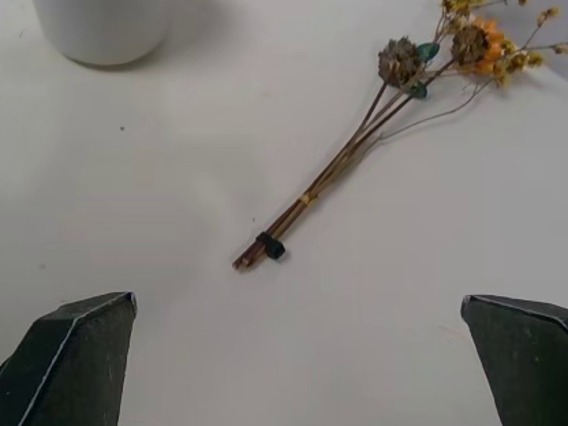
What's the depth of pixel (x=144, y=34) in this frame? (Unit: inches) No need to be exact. 12 in
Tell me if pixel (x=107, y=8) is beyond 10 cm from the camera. yes
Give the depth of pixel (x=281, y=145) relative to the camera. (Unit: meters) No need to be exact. 0.31 m
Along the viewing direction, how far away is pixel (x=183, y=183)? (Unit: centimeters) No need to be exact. 28 cm
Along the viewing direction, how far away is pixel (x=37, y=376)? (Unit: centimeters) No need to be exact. 6 cm
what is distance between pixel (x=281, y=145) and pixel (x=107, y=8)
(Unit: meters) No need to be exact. 0.11 m
